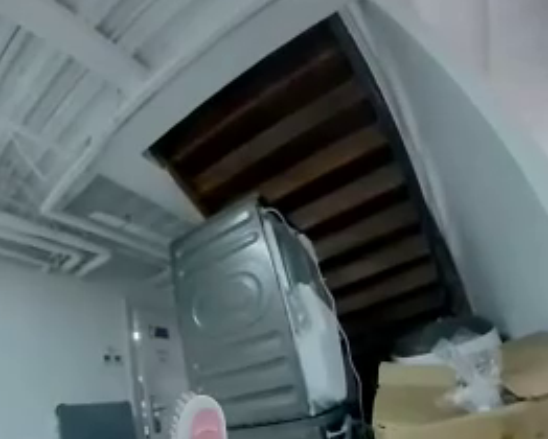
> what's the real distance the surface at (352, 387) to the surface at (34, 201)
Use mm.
about 2341mm
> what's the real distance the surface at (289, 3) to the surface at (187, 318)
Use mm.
about 1395mm
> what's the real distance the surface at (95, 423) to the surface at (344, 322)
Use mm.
about 2101mm
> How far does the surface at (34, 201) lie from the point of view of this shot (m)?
about 1.925m
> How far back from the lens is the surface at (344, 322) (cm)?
about 256.3cm
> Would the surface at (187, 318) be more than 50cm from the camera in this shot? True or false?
true
